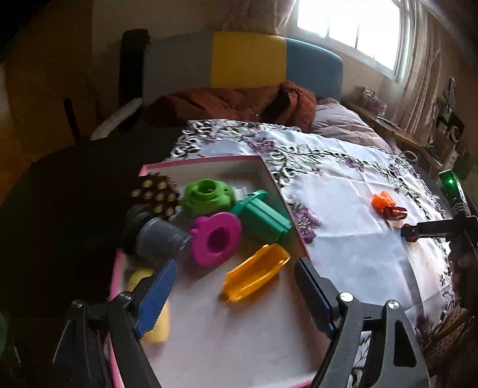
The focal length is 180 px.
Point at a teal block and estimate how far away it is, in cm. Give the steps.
Location: (263, 216)
Endpoints: (246, 198), (279, 239)
Apparent size = √((279 − 246)² + (239 − 198)²) = 53 px
True size ≈ 5.8 cm
Distance = focal length × true size ÷ apparent size = 180 × 5.8 ÷ 53 = 19.7 cm
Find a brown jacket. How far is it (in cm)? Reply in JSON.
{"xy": [239, 104], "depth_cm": 64.9}
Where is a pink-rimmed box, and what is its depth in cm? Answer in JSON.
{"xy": [209, 160], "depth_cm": 27.8}
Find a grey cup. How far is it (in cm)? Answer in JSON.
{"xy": [161, 242], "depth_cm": 15.8}
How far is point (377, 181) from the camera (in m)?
0.344
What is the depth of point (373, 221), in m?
0.253
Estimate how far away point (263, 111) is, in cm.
62.0
